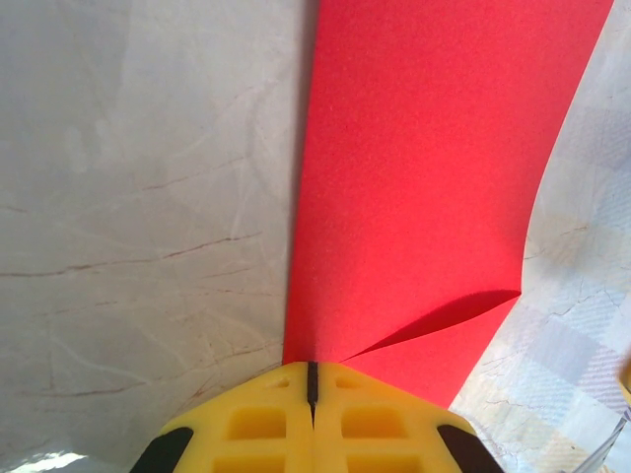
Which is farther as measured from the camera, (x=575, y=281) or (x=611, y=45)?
(x=575, y=281)

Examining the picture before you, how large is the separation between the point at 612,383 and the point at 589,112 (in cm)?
37.1

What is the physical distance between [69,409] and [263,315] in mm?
36

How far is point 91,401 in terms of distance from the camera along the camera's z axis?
0.064 metres

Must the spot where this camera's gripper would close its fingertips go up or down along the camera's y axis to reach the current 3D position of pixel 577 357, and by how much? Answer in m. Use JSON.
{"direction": "down", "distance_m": 0.043}

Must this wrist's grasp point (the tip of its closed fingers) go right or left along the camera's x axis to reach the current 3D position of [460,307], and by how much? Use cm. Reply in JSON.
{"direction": "right", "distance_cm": 4.8}

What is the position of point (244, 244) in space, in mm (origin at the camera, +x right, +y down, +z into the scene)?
(-12, 1, 70)

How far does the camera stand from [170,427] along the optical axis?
0.063 meters

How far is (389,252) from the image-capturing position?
9.4cm

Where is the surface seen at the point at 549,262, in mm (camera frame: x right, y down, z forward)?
(99, 10, 159)

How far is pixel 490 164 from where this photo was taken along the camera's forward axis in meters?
0.105

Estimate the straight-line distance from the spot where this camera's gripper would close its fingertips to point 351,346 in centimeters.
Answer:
1.4

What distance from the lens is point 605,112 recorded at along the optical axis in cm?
13.6

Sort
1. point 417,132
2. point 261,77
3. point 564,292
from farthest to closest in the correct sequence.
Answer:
1. point 564,292
2. point 417,132
3. point 261,77

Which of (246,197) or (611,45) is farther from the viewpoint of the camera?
(611,45)

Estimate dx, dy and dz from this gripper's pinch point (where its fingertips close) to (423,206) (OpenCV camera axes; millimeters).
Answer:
(27, -43, 2)

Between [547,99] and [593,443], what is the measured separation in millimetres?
522

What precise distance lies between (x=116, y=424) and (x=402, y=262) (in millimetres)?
71

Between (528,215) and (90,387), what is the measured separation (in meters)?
0.133

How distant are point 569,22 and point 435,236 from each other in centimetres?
6.7

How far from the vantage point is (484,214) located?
0.371 feet

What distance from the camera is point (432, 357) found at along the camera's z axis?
5.00 inches

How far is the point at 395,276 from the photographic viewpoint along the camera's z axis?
99 millimetres

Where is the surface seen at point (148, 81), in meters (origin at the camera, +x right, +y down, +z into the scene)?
(-0.022, -0.021, 0.051)

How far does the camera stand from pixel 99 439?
67 millimetres

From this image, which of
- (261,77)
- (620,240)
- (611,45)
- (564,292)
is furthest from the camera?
(620,240)
